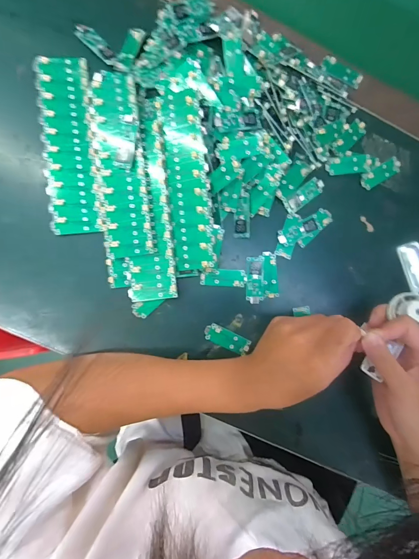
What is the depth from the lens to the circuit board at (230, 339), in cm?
34.7
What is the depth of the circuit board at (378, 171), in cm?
36.7
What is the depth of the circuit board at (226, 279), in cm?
34.8
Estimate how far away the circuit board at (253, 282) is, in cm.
35.0
